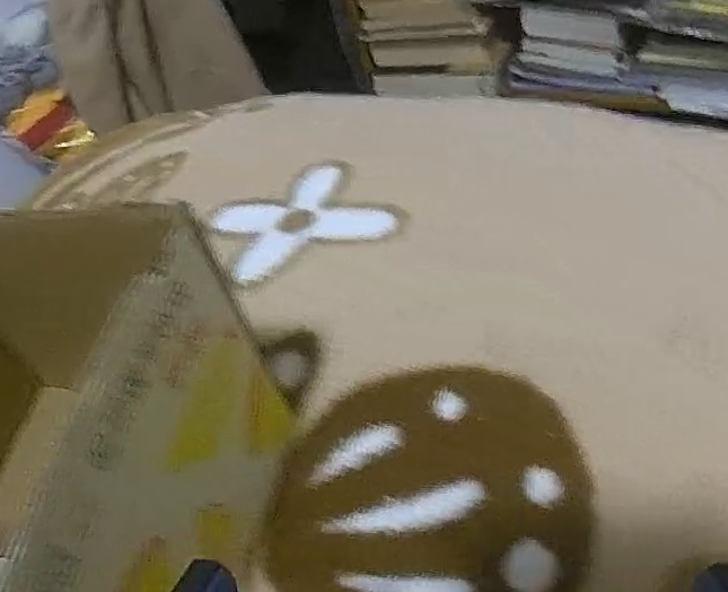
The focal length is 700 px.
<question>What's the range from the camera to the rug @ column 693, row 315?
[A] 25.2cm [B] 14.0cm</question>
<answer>[A]</answer>
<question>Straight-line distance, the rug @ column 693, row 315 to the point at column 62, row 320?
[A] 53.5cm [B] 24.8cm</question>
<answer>[B]</answer>
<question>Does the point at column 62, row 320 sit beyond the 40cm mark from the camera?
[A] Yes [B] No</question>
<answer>[B]</answer>
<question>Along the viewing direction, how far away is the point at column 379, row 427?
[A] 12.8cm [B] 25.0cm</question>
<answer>[B]</answer>
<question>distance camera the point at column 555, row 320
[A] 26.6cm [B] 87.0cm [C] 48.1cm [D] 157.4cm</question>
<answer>[A]</answer>
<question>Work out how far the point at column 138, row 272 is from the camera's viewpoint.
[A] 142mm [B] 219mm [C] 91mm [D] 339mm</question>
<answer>[B]</answer>
